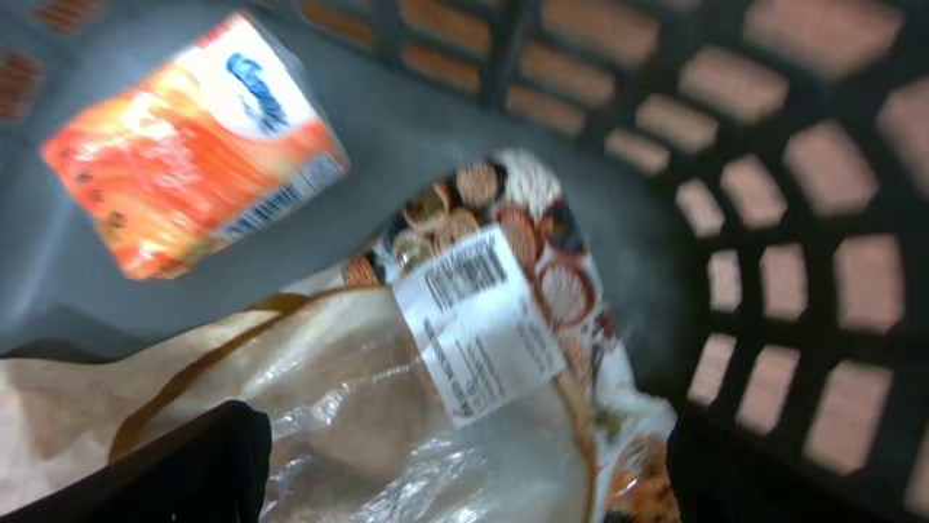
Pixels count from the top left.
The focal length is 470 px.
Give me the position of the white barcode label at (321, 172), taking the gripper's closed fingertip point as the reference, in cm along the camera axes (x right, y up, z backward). [-4.8, 6.4, -6.2]
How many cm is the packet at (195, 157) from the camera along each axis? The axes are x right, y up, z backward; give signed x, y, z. [-8.3, 3.2, -14.2]
